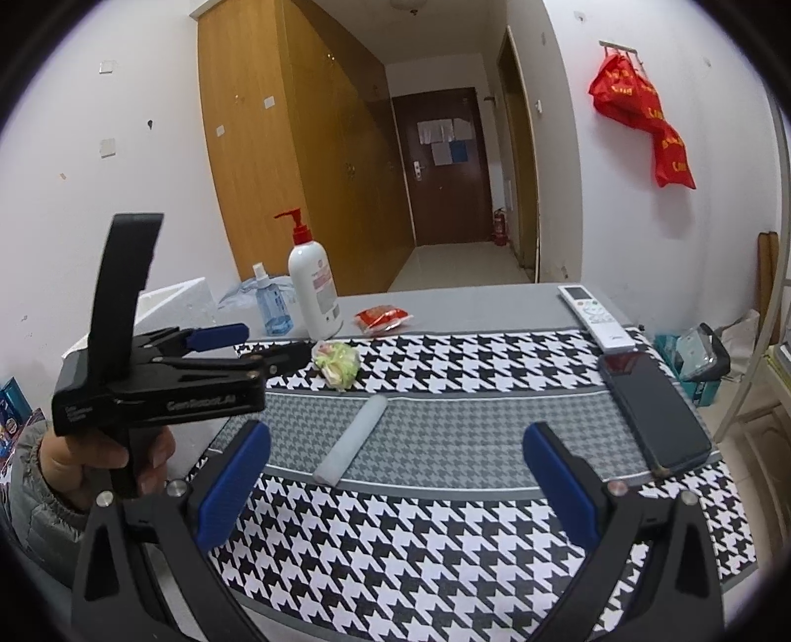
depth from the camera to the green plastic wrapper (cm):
35
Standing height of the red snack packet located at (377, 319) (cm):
3
